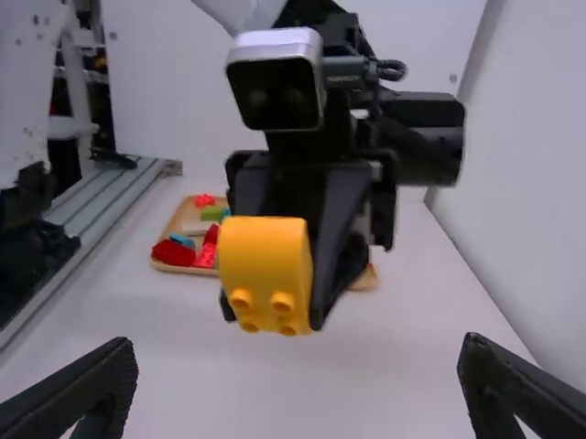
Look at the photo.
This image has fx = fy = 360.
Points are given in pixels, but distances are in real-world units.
The spot at pixel (188,404) and the spot at pixel (546,417) are 39cm apart.
The camera's distance to the spot at pixel (504,280) comes out to 62cm.
Comparing the spot at pixel (320,297) and the spot at pixel (518,411), the smaller distance from the camera belongs to the spot at pixel (518,411).
The spot at pixel (432,144) lies at a distance from the spot at pixel (320,297) of about 16cm.
Along the camera's viewing axis, the spot at pixel (432,144) is 25cm out.
The vector from the spot at pixel (518,411) to the spot at pixel (136,247) has a length of 63cm.
Of the spot at pixel (546,417) and the spot at pixel (188,404), the camera is farther from the spot at pixel (188,404).
The spot at pixel (136,247) is at a depth of 62cm.
